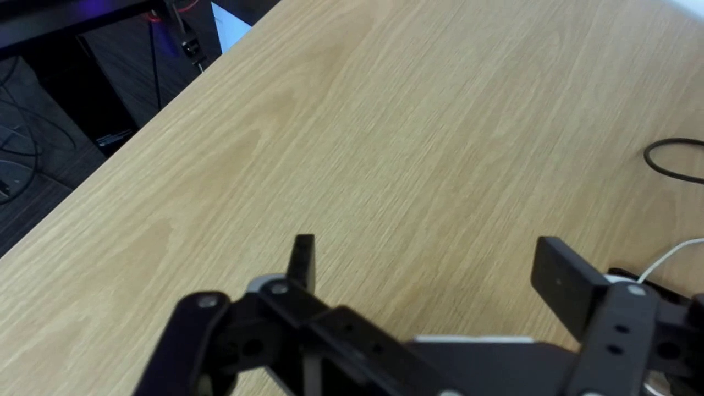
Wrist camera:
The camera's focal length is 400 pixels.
Input: nearer the camera? point (516,49) or the table located at (418,165)
Reply in plain English.
Output: In the depth comparison of point (516,49) and the table located at (418,165), the closer one is the table located at (418,165).
Input: Measure the straight-line distance from the table located at (418,165) to point (516,49). (Unit: millimeters) Reply in plain English.
Output: The real-world distance between the table located at (418,165) and point (516,49) is approximately 220 mm.
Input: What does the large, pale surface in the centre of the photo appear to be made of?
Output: It appears to be made of wood or a wood-effect laminate.
Input: Is distance camera to point (257,157) smaller than 900 mm? Yes or no?
Output: Yes
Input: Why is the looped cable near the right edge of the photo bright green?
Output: It is black, not green.
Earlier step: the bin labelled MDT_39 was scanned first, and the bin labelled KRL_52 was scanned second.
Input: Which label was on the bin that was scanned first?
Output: The bin scanned first was labelled MDT_39.
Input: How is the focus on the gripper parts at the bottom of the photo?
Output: Slightly soft and blurred.
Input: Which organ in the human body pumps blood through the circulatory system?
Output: The heart pumps blood through the circulatory system.
Input: Along the viewing direction, how far away is point (385,143) in millimeters? Reply in plain English.
Output: Relative to the camera, point (385,143) sits at a depth of 432 mm.
